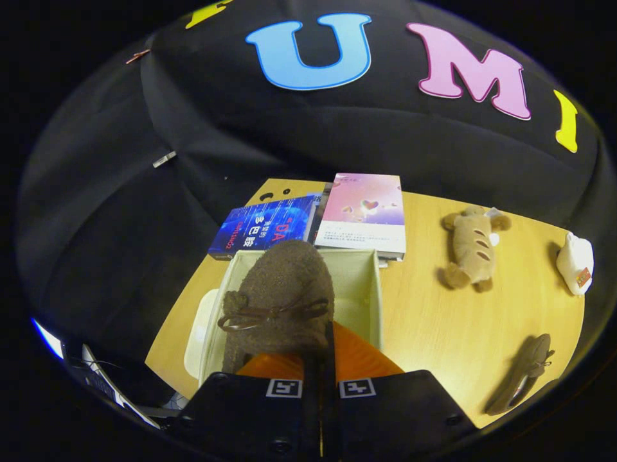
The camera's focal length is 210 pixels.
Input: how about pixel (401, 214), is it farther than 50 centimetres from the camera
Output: no
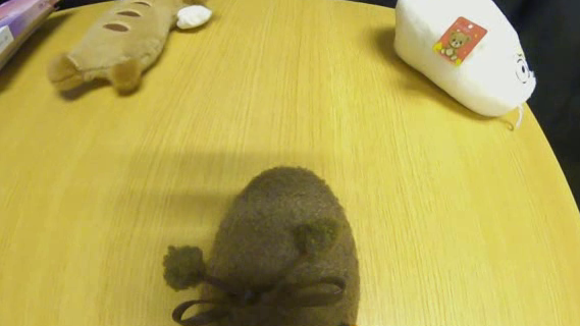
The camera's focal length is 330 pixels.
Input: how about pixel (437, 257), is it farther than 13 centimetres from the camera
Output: yes
